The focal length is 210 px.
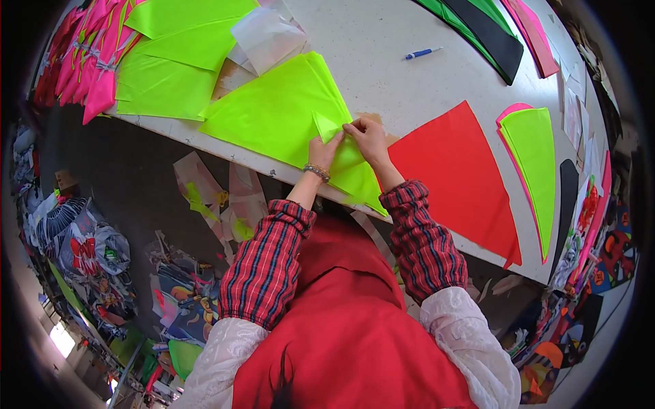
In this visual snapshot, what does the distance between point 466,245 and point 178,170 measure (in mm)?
1667

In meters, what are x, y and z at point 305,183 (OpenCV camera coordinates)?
(-0.035, -0.031, 0.401)

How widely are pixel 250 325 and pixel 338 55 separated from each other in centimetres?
54.7

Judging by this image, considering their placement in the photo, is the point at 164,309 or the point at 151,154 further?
the point at 164,309

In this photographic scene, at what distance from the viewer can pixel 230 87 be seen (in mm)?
424

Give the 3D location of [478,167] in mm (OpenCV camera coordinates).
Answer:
(456, -94, 498)

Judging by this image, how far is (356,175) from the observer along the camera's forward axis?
19.64 inches

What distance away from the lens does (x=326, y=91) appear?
43.7 cm

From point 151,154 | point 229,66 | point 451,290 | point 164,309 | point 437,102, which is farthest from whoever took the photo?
point 164,309

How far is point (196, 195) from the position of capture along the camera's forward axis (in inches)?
49.85

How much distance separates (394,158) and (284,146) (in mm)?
266

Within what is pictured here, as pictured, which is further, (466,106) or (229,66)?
(466,106)

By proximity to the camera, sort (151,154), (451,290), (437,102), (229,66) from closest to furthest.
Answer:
(451,290), (229,66), (437,102), (151,154)

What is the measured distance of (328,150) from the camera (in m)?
0.421

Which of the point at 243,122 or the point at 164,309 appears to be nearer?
the point at 243,122

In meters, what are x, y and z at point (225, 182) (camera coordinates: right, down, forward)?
(-0.636, -0.110, 1.250)

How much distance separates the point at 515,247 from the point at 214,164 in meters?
1.724

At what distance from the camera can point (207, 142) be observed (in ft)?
1.517

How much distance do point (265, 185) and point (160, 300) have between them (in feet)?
5.903

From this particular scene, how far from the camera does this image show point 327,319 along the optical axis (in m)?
0.215

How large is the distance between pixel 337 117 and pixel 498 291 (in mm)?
2866

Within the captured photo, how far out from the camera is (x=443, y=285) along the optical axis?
10.44 inches

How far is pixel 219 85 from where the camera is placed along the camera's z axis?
42.2cm
